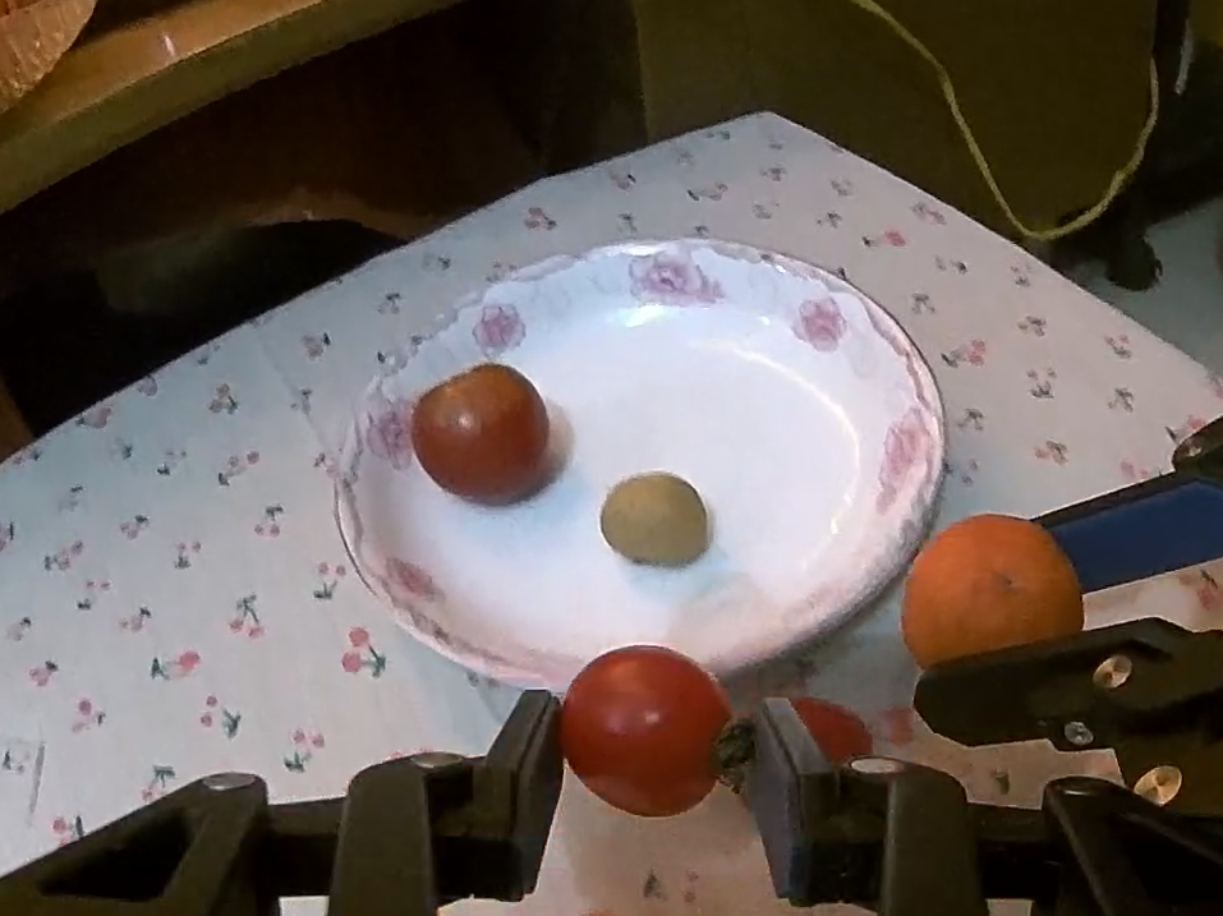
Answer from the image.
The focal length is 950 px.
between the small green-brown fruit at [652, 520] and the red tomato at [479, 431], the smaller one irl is the small green-brown fruit.
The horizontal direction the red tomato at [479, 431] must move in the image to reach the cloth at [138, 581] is left.
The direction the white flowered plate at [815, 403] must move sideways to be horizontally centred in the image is left.
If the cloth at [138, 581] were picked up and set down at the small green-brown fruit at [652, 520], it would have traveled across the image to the right.
